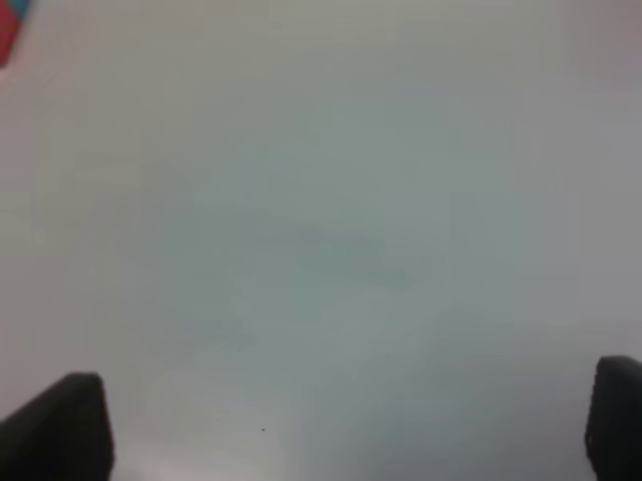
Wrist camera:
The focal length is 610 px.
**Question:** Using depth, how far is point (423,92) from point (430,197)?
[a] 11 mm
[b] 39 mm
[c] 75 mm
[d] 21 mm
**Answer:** [c]

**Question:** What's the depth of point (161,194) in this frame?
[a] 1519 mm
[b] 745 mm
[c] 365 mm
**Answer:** [c]

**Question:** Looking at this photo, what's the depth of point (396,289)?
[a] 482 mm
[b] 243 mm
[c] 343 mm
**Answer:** [c]

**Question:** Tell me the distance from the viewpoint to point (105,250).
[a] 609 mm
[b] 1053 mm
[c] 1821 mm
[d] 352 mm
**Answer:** [d]

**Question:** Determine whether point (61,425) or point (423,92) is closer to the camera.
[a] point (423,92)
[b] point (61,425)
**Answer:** [b]

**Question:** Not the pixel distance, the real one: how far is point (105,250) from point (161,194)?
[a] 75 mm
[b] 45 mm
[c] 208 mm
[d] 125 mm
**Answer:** [b]

